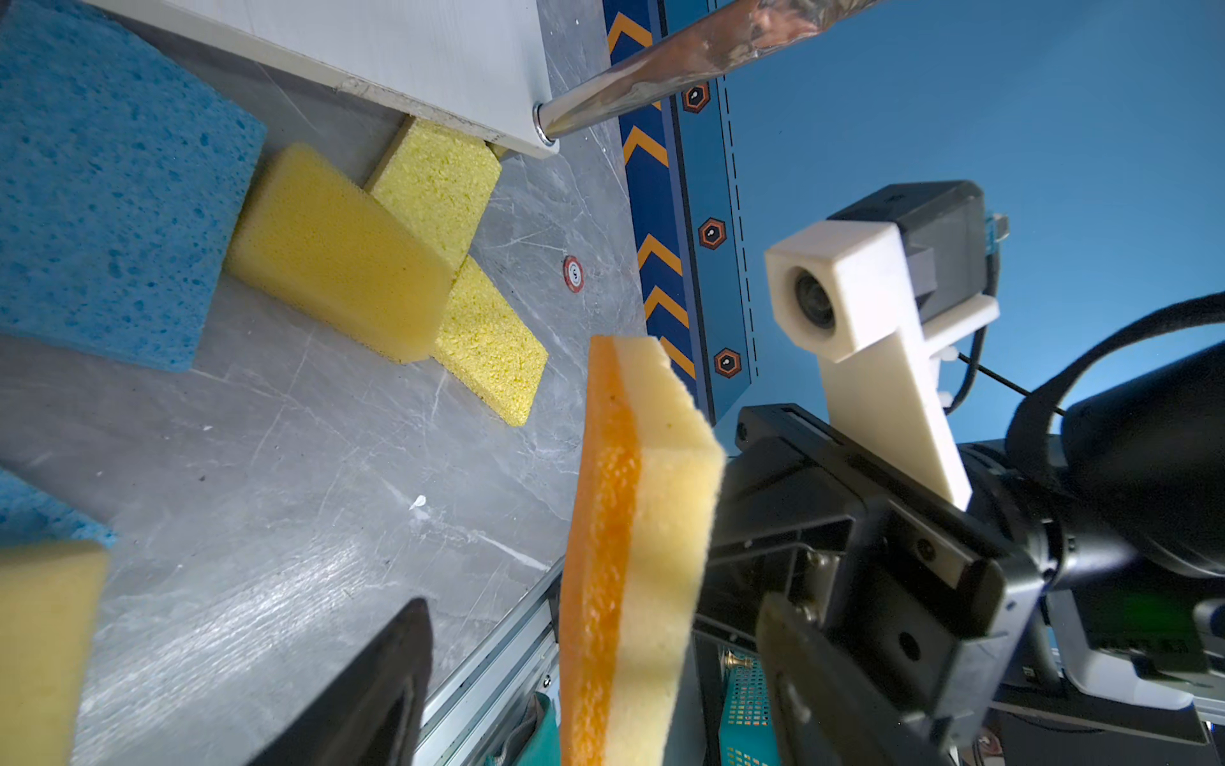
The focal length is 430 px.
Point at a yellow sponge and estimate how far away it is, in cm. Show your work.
Pixel: (321, 248)
Opposite edges: (316, 318), (377, 203)
Span in the image = √((377 - 316)² + (318 - 203)²) = 130 px
Actual span ≈ 7.2 cm
Distance = focal length × actual span / span in the image = 430 × 7.2 / 130 = 23.8 cm
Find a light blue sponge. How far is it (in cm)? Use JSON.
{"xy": [129, 152], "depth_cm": 17.2}
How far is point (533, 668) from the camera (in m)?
0.39
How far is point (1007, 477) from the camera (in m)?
0.16
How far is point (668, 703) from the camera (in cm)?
9.2
